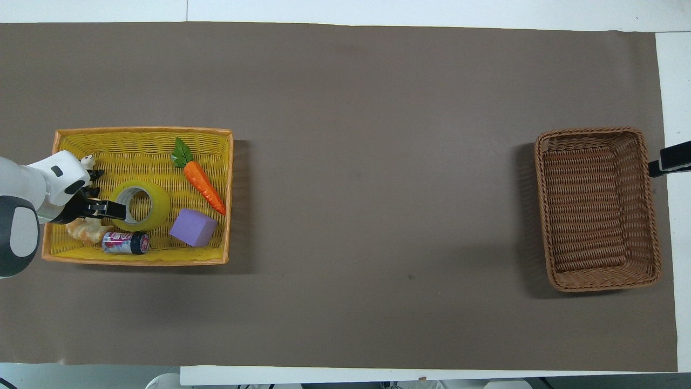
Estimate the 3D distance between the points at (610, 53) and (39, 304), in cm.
143.1
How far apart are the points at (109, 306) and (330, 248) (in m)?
0.505
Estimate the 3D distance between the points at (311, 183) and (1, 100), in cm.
76.7
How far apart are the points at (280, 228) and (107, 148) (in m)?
0.435
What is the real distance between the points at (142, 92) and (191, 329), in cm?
56.1
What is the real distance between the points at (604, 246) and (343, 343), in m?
0.620
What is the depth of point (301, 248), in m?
0.839
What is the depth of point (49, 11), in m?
0.898
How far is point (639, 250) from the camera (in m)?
0.811
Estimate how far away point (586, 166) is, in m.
0.842
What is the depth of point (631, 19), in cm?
89.3
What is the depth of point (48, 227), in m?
0.780
